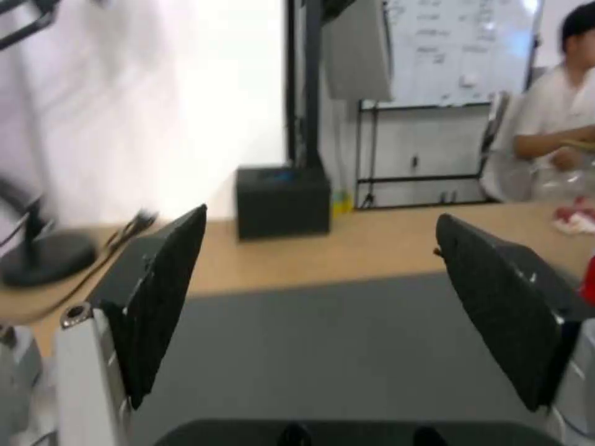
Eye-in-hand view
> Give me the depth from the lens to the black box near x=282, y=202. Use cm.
The black box near x=282, y=202 sits about 62.6 centimeters away.
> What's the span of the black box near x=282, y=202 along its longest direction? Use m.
It comes to about 0.193 meters.
